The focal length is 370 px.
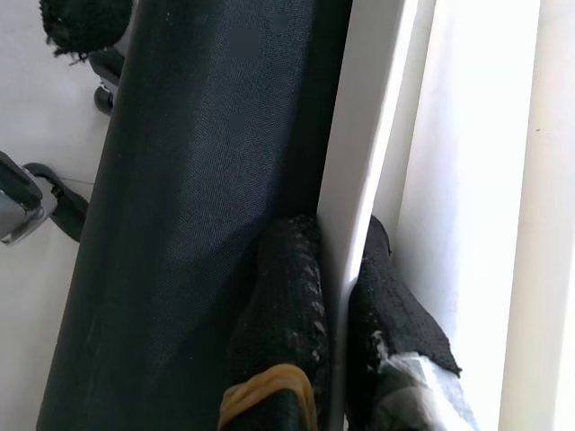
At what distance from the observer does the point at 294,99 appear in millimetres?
104

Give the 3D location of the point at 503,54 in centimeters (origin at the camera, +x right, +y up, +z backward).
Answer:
(6.2, 4.5, -10.3)

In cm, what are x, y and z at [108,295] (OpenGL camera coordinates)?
(-4.5, -2.1, -9.5)

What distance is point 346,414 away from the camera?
0.066 m

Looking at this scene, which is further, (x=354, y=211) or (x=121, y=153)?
(x=121, y=153)

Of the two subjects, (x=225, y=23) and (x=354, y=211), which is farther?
(x=225, y=23)

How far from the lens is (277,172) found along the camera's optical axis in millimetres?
102

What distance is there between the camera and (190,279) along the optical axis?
0.096 m

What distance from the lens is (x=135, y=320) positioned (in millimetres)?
94

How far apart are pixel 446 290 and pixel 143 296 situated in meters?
0.075

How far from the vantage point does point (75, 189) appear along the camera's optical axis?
638 millimetres

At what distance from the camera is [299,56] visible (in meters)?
0.104

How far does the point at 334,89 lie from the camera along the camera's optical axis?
0.104 meters

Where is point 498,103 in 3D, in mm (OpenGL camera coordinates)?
(59, 30, -101)

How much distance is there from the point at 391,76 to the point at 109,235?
0.256ft

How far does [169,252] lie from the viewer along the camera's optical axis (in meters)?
0.095

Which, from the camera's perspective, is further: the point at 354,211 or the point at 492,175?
the point at 492,175

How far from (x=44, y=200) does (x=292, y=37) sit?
1.581ft

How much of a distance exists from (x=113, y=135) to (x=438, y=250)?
0.297ft

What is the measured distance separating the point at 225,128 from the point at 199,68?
0.056 ft
